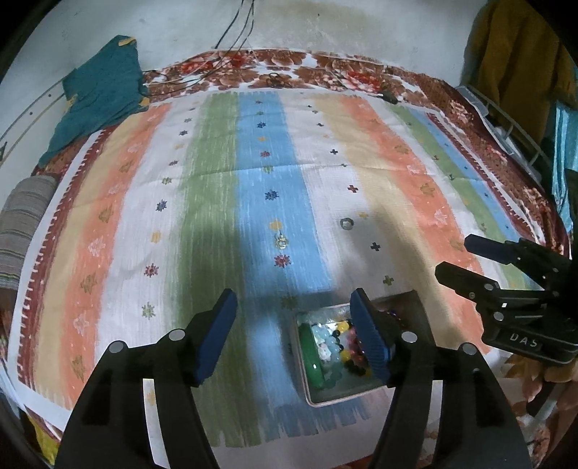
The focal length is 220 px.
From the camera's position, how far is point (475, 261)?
1.061 ft

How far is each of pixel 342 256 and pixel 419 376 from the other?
258 mm

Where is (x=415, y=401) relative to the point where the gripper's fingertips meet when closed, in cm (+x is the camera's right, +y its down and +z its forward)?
(3.6, 1.3, -8.7)

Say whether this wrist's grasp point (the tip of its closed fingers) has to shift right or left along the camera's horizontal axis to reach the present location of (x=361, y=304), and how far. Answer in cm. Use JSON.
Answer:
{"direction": "right", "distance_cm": 3.4}

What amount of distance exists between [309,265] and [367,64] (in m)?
1.006

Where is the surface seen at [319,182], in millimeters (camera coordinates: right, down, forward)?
(47, -97, 379)

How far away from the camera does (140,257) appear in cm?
27.0

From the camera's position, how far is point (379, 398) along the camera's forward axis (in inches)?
7.54

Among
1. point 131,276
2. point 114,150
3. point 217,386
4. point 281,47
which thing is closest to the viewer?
point 217,386

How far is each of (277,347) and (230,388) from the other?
2.88 inches

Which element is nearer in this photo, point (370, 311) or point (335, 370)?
point (370, 311)

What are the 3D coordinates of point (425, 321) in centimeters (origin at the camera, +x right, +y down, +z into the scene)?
(14.3, 9.0, 19.7)

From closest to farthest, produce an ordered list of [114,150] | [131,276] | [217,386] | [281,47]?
[217,386], [131,276], [114,150], [281,47]

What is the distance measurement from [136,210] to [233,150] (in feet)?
0.730

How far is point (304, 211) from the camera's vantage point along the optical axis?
0.344 m

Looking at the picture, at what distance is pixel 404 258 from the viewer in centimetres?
31.5

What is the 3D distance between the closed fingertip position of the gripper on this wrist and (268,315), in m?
0.139

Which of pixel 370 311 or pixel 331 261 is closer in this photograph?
pixel 370 311

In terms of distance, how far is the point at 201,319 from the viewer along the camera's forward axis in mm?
88

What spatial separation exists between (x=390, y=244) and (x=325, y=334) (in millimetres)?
177

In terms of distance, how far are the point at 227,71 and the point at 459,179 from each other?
871mm

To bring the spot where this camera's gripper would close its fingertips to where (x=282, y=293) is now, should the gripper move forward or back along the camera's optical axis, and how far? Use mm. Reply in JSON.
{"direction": "forward", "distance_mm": 141}

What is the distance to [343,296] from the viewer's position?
0.278 metres

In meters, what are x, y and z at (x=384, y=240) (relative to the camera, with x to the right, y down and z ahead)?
(0.143, 0.004, 0.329)

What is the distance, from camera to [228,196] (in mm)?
346

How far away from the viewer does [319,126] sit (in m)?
0.491

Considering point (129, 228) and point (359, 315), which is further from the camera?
point (129, 228)
